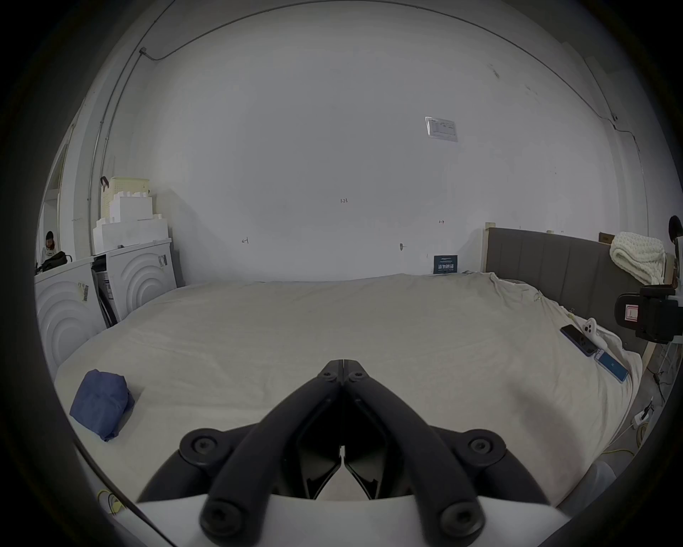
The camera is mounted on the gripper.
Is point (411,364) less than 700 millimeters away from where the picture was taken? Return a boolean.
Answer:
true
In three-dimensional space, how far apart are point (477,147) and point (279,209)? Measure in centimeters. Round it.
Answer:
141 centimeters
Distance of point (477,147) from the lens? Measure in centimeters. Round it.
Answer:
101 centimeters
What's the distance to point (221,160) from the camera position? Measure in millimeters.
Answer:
1063 millimeters
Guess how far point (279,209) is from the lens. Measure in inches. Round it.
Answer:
45 inches
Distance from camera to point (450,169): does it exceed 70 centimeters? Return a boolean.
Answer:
true
